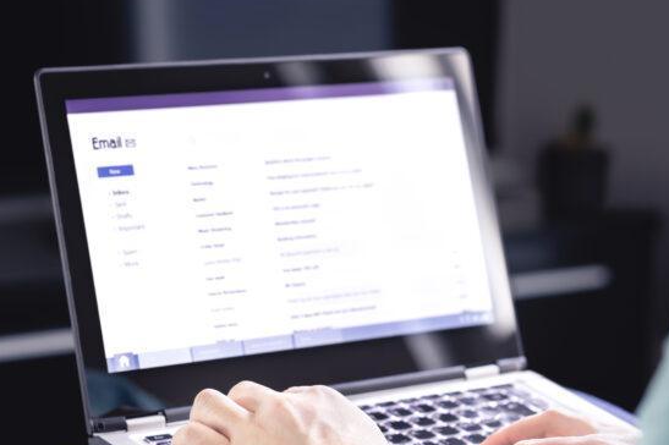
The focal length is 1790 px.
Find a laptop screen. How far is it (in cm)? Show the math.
Position in the image: (275, 218)
Edges: (85, 225), (473, 210)
Apparent span = √((473 - 85)² + (225 - 210)²) = 388 px
Actual span ≈ 25.8 cm
Depth = focal length · actual span / apparent span = 1790 · 25.8 / 388 = 119.0 cm
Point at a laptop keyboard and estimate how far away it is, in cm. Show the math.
Position in the image: (427, 424)
Edges: (148, 443), (544, 406)
Apparent span = √((544 - 148)² + (443 - 406)²) = 398 px
Actual span ≈ 25.4 cm
Depth = focal length · actual span / apparent span = 1790 · 25.4 / 398 = 114.2 cm
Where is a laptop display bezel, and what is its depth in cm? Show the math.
Position in the image: (281, 361)
Edges: (50, 177), (505, 273)
Apparent span = √((505 - 50)² + (273 - 177)²) = 465 px
Actual span ≈ 30.9 cm
Depth = focal length · actual span / apparent span = 1790 · 30.9 / 465 = 118.9 cm
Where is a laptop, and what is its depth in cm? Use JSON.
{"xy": [290, 269], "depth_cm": 118.8}
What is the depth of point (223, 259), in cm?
117.0
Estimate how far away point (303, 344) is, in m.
1.188
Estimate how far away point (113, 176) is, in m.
1.146
